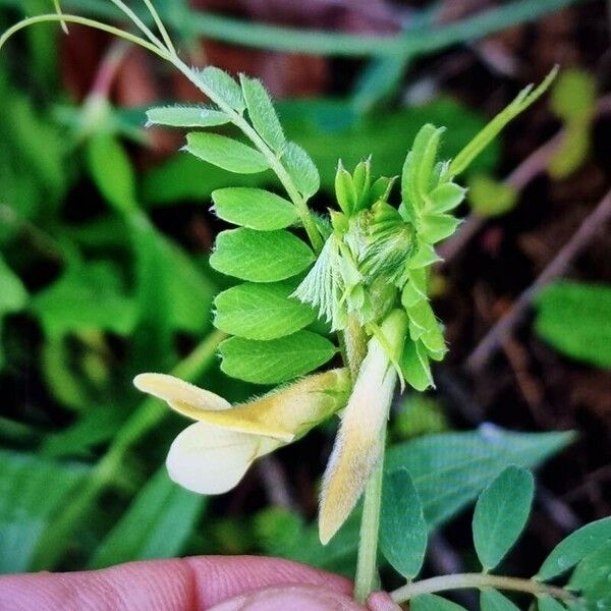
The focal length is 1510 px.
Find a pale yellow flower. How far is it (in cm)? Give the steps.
Pixel: (239, 426)
Endpoints: (172, 444), (347, 395)
Size in the image = √((347 − 172)² + (444 − 395)²) = 182 px
True size ≈ 2.1 cm
Depth = focal length × true size ÷ size in the image = 1510 × 2.1 ÷ 182 = 17.4 cm
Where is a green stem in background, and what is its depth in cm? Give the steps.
Pixel: (116, 459)
Endpoints: (33, 569), (216, 331)
Size in the image = √((216 − 33)² + (569 − 331)²) = 300 px
True size ≈ 5.2 cm
Depth = focal length × true size ÷ size in the image = 1510 × 5.2 ÷ 300 = 26.2 cm
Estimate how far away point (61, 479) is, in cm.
25.5
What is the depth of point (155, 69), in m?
0.317
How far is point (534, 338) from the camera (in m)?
0.291
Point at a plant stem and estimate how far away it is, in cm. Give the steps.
Pixel: (477, 584)
Endpoints: (391, 594), (572, 594)
Size in the image = 572 − 391 = 181 px
True size ≈ 2.2 cm
Depth = focal length × true size ÷ size in the image = 1510 × 2.2 ÷ 181 = 18.4 cm
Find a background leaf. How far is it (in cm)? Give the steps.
Pixel: (152, 523)
Endpoints: (90, 567), (192, 493)
Size in the image = √((192 − 90)² + (567 − 493)²) = 126 px
True size ≈ 2.1 cm
Depth = focal length × true size ÷ size in the image = 1510 × 2.1 ÷ 126 = 25.2 cm
